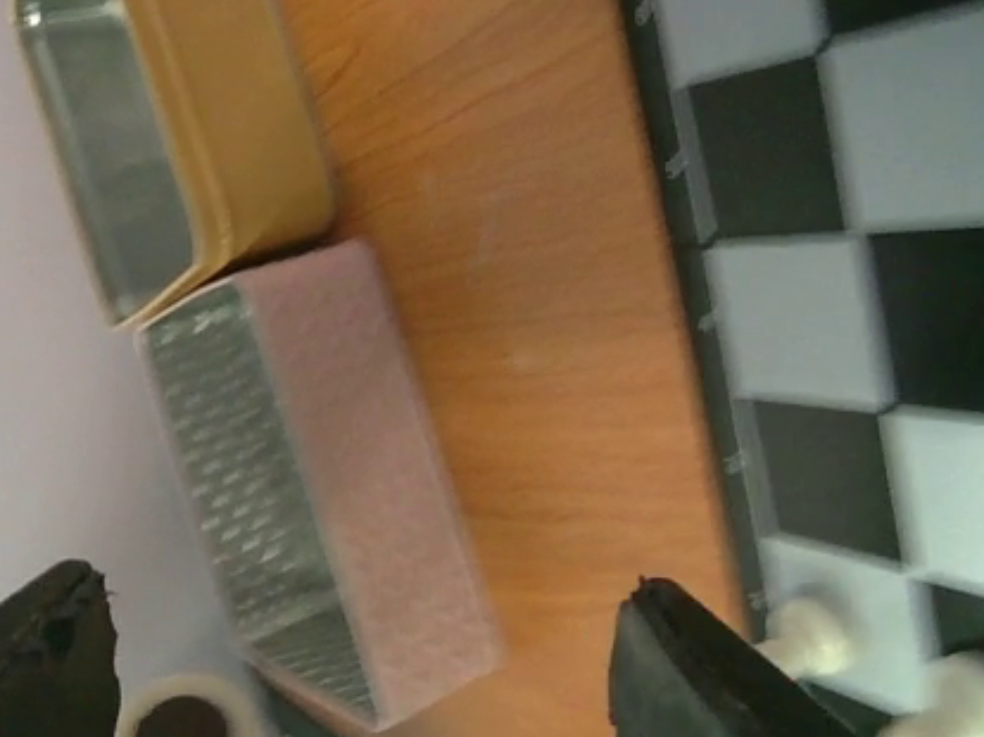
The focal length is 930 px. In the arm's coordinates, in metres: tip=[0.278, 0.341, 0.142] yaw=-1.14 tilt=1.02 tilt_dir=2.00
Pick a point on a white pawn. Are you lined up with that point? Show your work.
White pawn: at (806, 643)
Where the gripper would land, going straight down: (979, 320)
Error right in the image ≈ -0.008 m
Error up in the image ≈ -0.075 m
Image right, in the arm's axes = (cos(yaw), sin(yaw)) = (cos(-1.14), sin(-1.14)) = (0.418, -0.909)
Image up, in the arm's axes = (-sin(yaw), cos(yaw)) = (0.909, 0.418)
Move = error right × image right + error up × image up = -0.008 × (0.418, -0.909) + (-0.075) × (0.909, 0.418) = (-0.072, -0.024) m
New position = tip + move = (0.278, 0.341) + (-0.072, -0.024) = (0.206, 0.317) m
Distance to move = √((-0.072)² + (-0.024)²) = 0.076 m
Lined up (within 0.02 m)? 0.076 ≥ 0.02, so no
